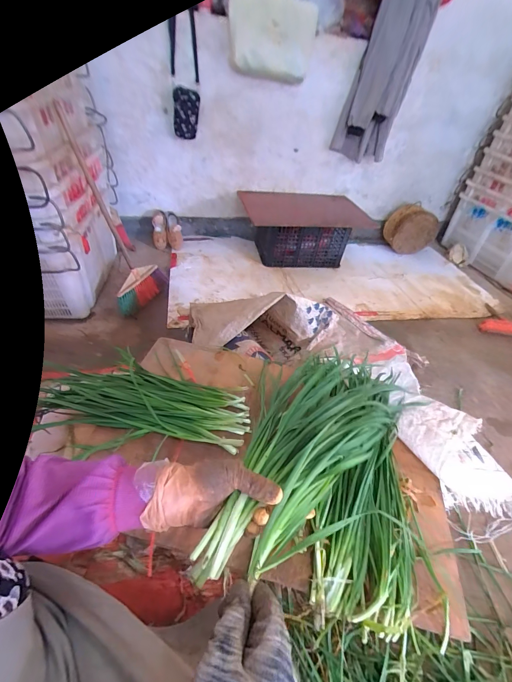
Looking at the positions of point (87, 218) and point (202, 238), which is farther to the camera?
point (202, 238)

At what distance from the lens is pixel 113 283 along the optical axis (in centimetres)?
148.7

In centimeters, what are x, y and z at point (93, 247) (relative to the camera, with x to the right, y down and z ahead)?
(-72.2, -41.6, 135.1)

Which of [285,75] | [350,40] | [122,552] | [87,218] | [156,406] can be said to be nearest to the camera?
[156,406]

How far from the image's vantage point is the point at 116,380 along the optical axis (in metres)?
0.64

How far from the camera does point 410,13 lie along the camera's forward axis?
60.57 inches

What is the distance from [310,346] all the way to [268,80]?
1424 millimetres

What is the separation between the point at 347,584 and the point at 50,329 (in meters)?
1.34

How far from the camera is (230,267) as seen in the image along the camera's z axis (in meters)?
1.78

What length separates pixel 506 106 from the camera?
1.98m

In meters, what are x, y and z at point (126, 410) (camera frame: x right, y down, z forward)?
(-0.241, 0.129, 0.564)

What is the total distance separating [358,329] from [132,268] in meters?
1.08

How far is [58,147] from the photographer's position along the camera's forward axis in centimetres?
108.0

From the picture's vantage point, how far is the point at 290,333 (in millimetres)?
1192

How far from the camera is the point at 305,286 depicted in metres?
1.71

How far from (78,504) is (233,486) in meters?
0.15

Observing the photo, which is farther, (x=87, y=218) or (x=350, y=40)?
(x=350, y=40)

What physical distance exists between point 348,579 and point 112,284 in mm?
1476

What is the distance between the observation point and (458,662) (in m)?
0.61

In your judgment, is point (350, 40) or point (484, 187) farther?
point (484, 187)

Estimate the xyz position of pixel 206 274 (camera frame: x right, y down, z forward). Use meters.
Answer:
(-0.279, -0.373, 1.698)

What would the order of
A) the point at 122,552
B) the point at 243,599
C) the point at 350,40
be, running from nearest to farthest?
the point at 243,599
the point at 122,552
the point at 350,40

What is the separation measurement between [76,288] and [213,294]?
1.987ft
